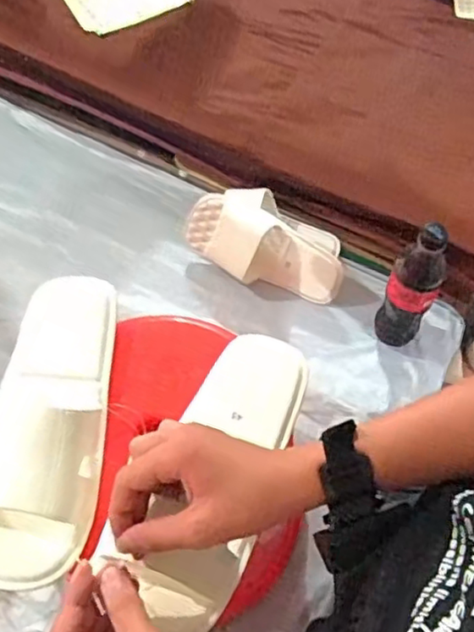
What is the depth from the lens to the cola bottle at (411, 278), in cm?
79.4
